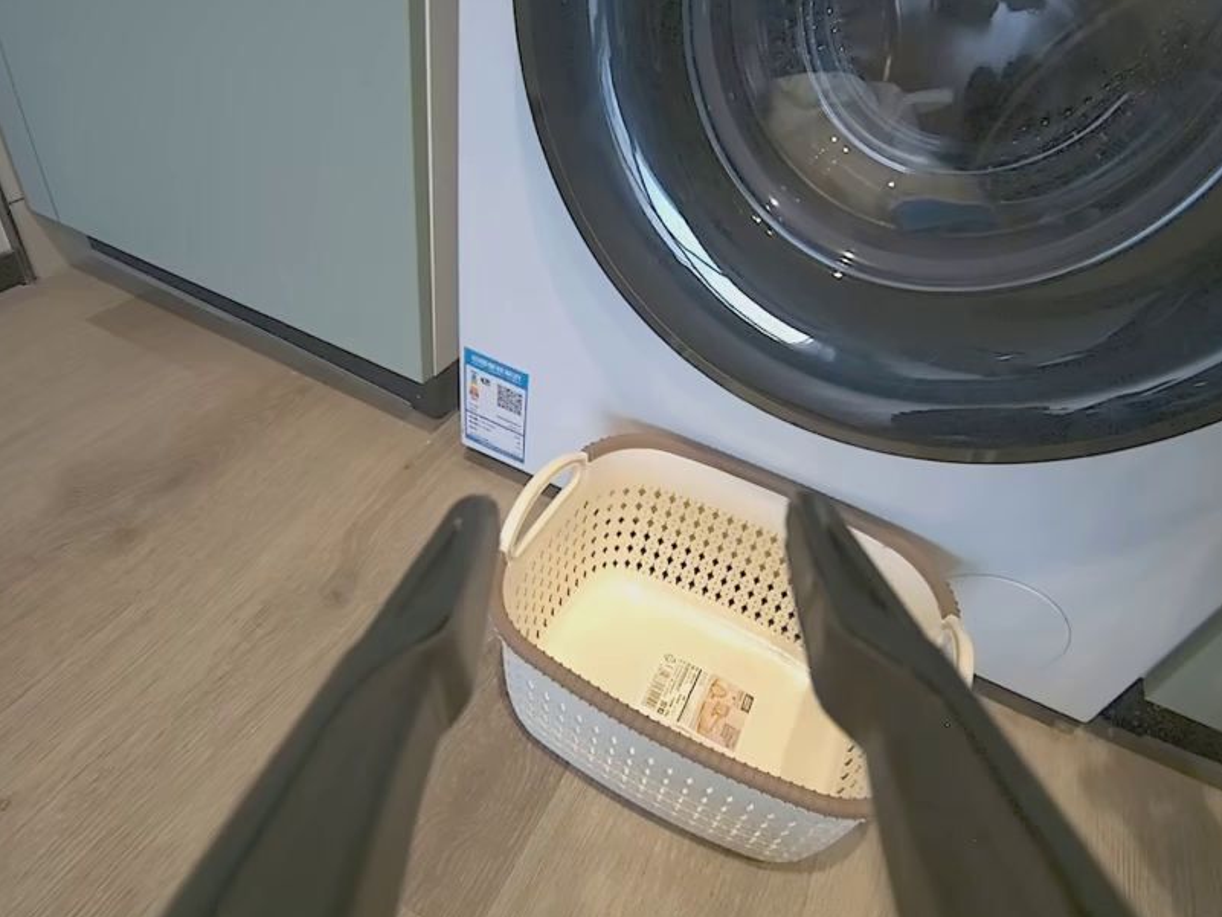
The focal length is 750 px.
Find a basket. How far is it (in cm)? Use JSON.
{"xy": [643, 615], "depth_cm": 62.5}
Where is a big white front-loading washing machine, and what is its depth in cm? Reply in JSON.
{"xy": [1022, 191], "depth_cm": 38.8}
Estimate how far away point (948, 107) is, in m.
0.394
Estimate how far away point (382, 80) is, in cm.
51.5
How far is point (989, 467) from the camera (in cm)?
47.8
